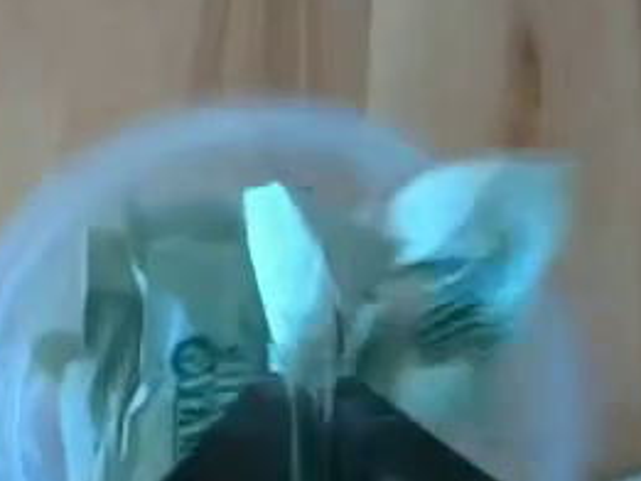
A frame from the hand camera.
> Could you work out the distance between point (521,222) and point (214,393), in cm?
6 centimetres
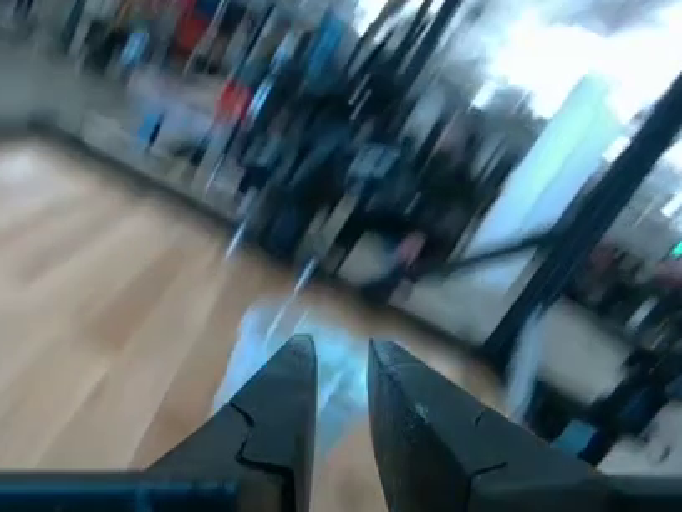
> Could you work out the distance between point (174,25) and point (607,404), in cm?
399 centimetres
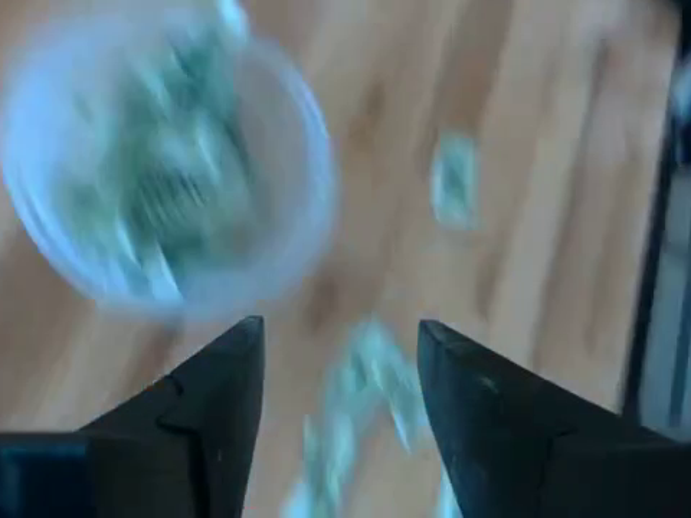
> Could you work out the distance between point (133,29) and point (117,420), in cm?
14 centimetres
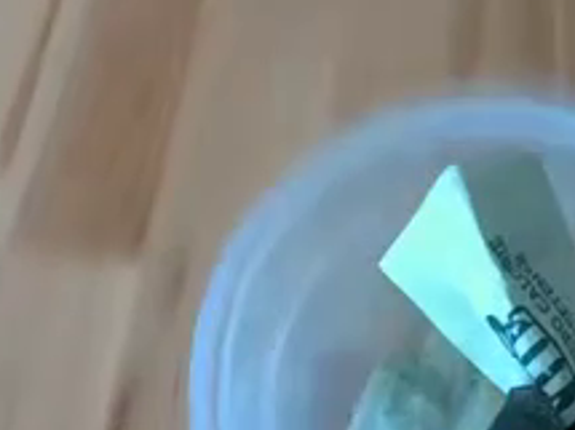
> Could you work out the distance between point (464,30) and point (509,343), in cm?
18 centimetres
